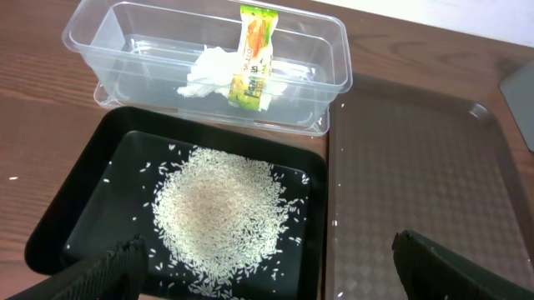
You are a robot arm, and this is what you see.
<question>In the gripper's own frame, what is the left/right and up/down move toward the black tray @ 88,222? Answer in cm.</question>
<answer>left 19.8 cm / down 12.8 cm</answer>
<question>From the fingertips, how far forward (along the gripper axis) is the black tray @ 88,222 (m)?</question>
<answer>0.159 m</answer>
